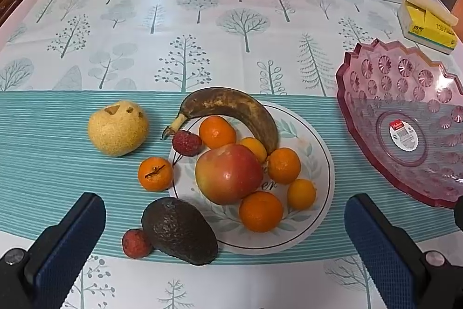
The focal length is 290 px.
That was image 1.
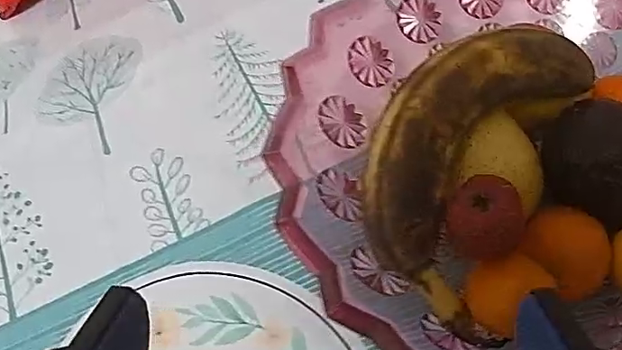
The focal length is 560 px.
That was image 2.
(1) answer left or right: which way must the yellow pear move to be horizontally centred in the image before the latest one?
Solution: Right.
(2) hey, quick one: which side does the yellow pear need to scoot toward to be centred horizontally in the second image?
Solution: Left.
